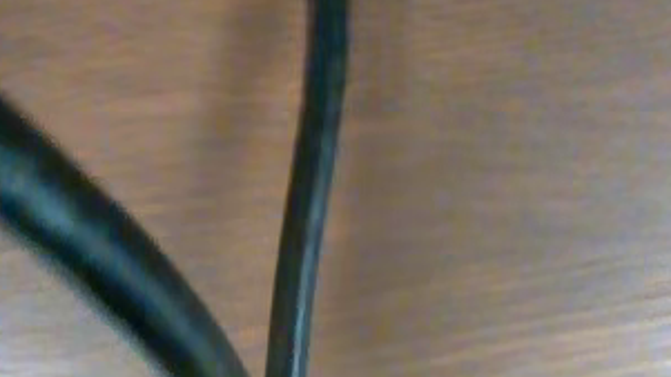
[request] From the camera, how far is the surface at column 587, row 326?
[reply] It's 0.114 m away.
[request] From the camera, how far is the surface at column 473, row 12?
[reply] It's 0.106 m away.
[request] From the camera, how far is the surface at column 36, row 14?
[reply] It's 0.104 m away.
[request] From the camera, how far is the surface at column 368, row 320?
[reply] It's 0.114 m away.
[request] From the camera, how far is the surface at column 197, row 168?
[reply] It's 0.109 m away.
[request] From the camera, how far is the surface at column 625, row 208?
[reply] It's 0.111 m away.
